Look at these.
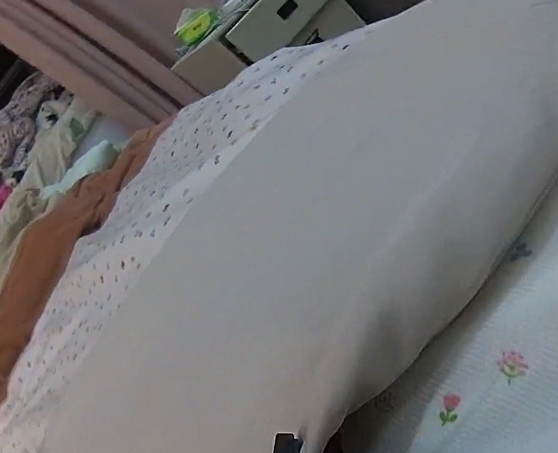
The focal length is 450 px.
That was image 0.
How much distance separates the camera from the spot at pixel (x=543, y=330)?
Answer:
97 mm.
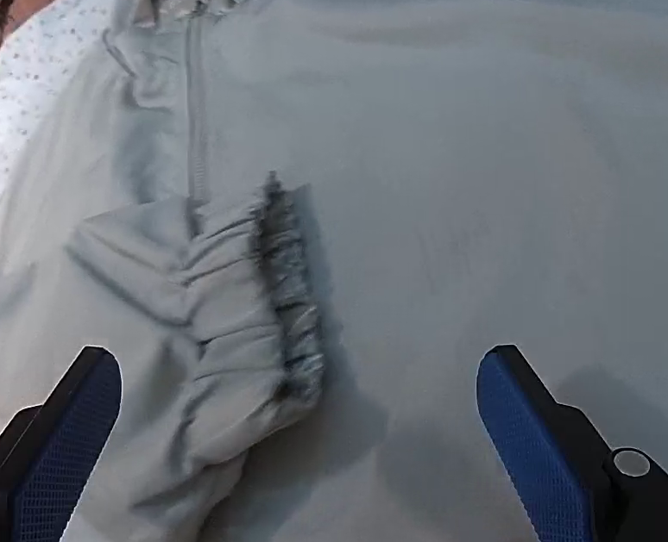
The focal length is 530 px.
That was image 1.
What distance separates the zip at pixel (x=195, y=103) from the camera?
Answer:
277 mm.
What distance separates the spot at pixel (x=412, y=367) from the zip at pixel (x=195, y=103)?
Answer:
199 mm.
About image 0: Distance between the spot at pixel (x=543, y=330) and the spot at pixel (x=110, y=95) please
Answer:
1447 mm.
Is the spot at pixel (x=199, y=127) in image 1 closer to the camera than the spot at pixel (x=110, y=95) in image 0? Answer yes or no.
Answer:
Yes.
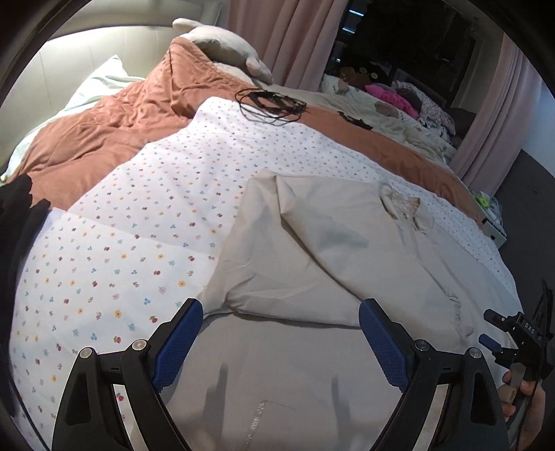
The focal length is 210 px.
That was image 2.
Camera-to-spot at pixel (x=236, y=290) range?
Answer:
201 mm.
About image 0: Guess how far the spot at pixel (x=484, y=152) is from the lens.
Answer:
132 mm.
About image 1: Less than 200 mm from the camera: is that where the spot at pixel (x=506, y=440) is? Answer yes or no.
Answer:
Yes.
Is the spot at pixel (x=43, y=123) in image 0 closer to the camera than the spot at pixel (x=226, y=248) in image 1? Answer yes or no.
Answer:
No.
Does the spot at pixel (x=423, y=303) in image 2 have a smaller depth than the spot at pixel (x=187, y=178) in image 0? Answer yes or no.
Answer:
Yes.
